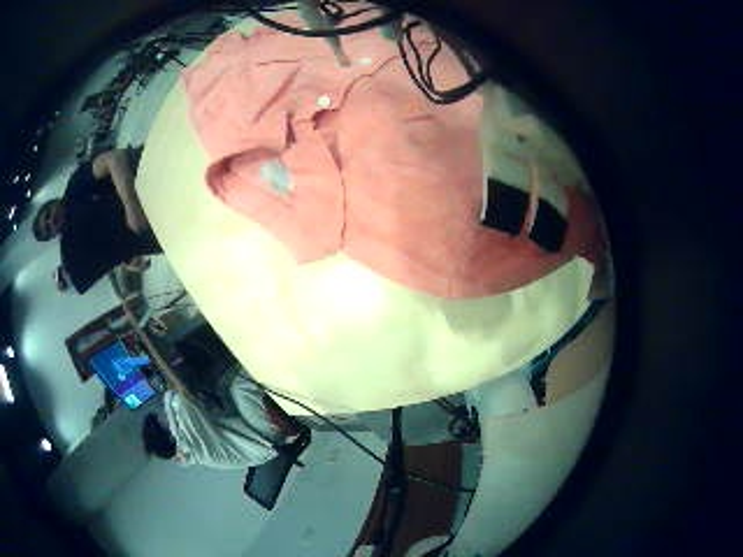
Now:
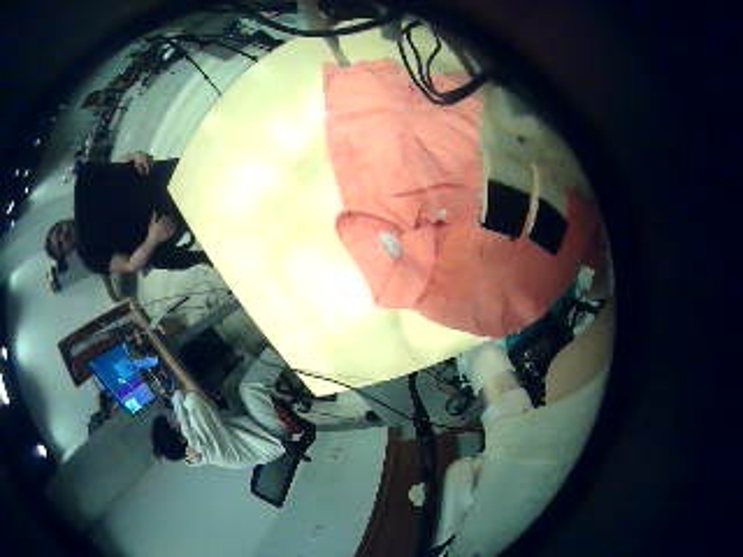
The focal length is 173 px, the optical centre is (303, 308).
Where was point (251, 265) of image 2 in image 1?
[197, 264]
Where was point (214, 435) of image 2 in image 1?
[201, 436]
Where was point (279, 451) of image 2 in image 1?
[271, 453]
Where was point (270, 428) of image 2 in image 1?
[261, 430]
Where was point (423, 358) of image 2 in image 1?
[416, 393]
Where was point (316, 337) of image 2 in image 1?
[275, 354]
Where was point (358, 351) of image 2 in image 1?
[327, 376]
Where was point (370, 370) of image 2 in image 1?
[344, 398]
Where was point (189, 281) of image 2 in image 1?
hidden
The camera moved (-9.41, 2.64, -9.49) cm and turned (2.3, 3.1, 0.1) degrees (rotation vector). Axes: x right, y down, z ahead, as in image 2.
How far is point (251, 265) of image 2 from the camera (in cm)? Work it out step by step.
Match in image 1: (197, 264)
Lens distortion: too large to triangulate
Depth by eye ≈ 36.8 cm
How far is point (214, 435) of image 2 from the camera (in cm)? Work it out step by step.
Match in image 1: (201, 436)
Lens distortion: too large to triangulate
Depth by eye ≈ 73.7 cm
